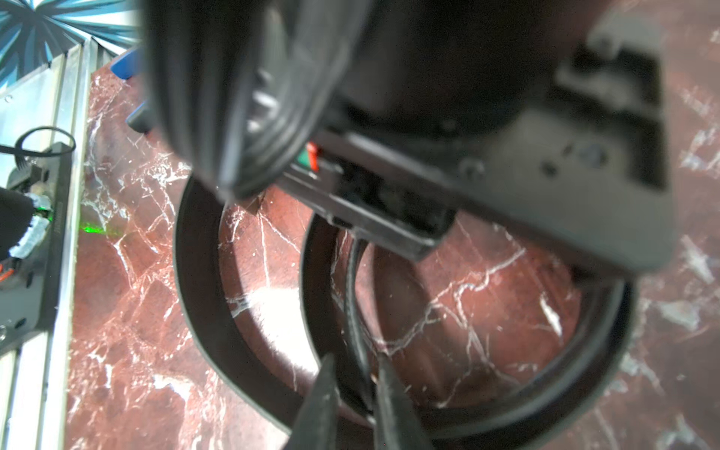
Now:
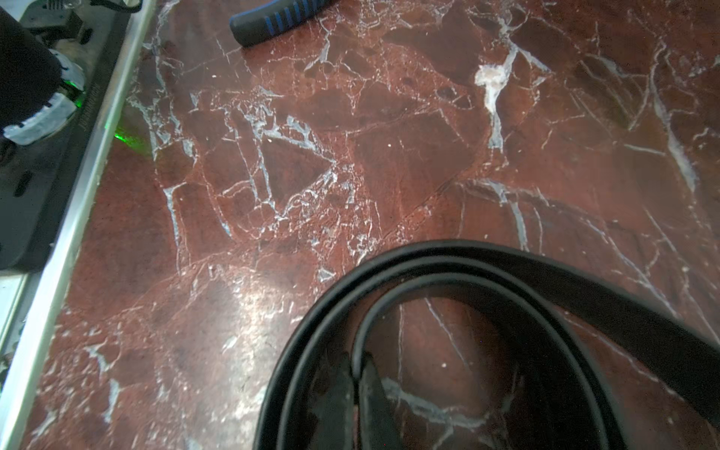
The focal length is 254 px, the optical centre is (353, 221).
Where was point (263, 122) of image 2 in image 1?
[164, 174]
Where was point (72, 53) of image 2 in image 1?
[40, 190]
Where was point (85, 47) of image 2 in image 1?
[47, 182]
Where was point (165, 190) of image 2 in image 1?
[115, 245]
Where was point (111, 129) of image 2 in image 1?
[76, 225]
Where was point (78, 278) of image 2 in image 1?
[75, 319]
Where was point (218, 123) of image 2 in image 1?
[138, 189]
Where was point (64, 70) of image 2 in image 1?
[35, 201]
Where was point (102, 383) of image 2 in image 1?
[101, 369]
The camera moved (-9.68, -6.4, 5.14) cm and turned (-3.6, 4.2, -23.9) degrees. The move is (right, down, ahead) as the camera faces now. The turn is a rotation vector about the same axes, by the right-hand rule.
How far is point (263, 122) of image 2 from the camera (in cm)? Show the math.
In image 1: (164, 174)
Lens distortion: small
Corrected for the turn = (164, 174) rotated by (3.6, -4.2, 23.9) degrees = (171, 71)
Parallax in x = 171 - 263 = -92 px
Pixels from centre = 171 - 353 = -182 px
Depth = (focal length · move right - pixels from centre · move ahead) / parallax = (254 · (-9.68) - (-182) · 5.14) / (-92) = (-2458.72 - (-935.48)) / (-92) = -1523.24 / (-92) = 16.6 cm
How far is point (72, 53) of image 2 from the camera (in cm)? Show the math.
In image 1: (40, 190)
Lens distortion: small, but non-square pixels can throw off triangulation
Estimated depth ≈ 17.3 cm
